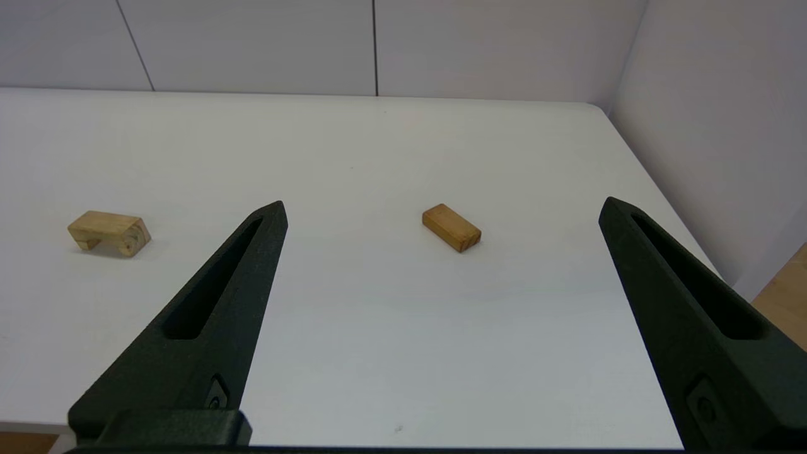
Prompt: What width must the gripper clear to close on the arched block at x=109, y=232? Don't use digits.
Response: Thirty-four millimetres.

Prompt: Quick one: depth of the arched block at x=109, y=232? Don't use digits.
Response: Four hundred eleven millimetres.

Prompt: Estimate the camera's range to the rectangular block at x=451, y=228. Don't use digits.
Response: Four hundred thirty-two millimetres.

